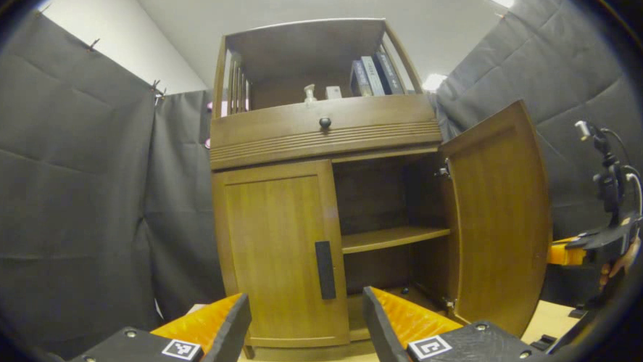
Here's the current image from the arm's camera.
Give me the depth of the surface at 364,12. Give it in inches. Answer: 73.3
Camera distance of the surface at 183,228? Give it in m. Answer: 1.037
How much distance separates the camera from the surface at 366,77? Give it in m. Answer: 0.769
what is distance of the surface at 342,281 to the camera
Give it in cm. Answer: 48.8
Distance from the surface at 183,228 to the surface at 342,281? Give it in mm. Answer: 949
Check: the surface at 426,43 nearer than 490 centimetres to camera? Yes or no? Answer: Yes.
